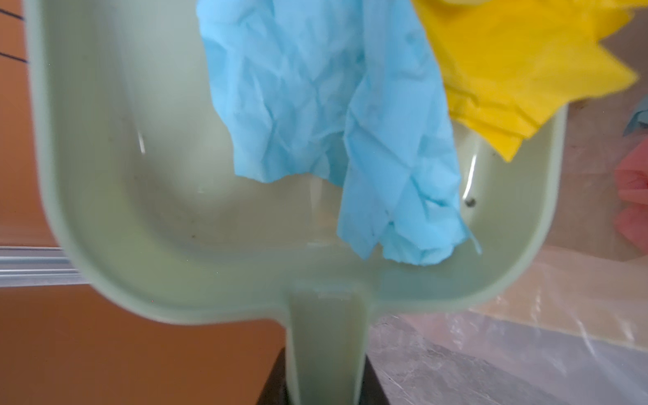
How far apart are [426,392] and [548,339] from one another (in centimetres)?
38.5

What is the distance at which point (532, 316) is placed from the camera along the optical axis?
0.090 m

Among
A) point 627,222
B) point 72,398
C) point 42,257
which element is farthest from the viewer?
point 42,257

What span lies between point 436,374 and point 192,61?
0.452 meters

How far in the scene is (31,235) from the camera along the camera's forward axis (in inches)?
16.16

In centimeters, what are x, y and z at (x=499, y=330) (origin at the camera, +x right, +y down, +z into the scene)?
(6.3, 4.3, 9.9)

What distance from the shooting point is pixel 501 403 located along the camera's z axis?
325 millimetres

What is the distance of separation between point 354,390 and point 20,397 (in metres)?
0.556

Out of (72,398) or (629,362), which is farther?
(72,398)

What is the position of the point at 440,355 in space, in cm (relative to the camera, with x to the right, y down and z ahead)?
(16.4, 20.1, 38.7)

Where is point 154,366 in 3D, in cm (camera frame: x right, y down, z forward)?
(-29.1, 26.3, 46.9)

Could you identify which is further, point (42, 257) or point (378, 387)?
point (42, 257)

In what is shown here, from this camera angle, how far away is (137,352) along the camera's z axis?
46.6 cm

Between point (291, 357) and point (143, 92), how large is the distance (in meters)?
0.081

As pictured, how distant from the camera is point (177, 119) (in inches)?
3.34

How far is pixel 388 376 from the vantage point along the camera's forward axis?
0.452 m

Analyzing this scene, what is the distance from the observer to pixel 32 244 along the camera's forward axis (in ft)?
1.391

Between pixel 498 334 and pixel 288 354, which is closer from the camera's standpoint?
pixel 288 354

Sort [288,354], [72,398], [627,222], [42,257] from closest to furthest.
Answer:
[288,354] → [627,222] → [72,398] → [42,257]

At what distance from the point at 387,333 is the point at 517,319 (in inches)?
16.01

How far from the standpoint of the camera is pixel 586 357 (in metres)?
0.082

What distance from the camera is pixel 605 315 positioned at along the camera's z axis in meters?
0.078

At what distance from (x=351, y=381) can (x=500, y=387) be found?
362 millimetres
